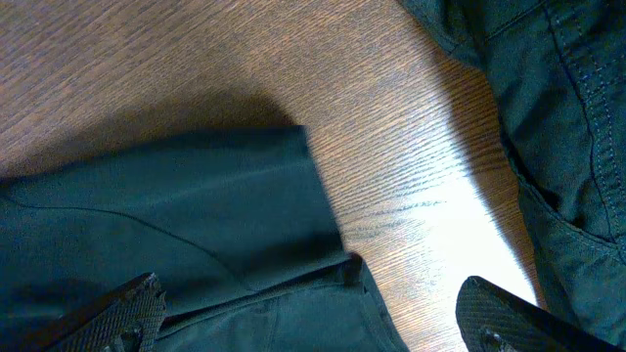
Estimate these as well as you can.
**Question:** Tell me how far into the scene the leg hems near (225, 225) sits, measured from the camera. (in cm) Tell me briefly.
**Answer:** Measured from the camera, the leg hems near (225, 225) is 22.2 centimeters away.

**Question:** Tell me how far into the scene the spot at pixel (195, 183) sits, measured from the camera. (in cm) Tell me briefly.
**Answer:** Measured from the camera, the spot at pixel (195, 183) is 20.8 centimeters away.

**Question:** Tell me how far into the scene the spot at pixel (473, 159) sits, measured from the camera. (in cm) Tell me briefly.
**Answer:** Measured from the camera, the spot at pixel (473, 159) is 20.4 centimeters away.

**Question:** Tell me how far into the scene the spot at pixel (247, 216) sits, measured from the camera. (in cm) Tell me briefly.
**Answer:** Measured from the camera, the spot at pixel (247, 216) is 22.0 centimeters away.

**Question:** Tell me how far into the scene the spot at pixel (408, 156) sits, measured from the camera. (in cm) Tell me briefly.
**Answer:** Measured from the camera, the spot at pixel (408, 156) is 20.4 centimeters away.

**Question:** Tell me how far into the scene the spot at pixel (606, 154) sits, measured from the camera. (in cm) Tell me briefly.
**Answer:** Measured from the camera, the spot at pixel (606, 154) is 15.1 centimeters away.

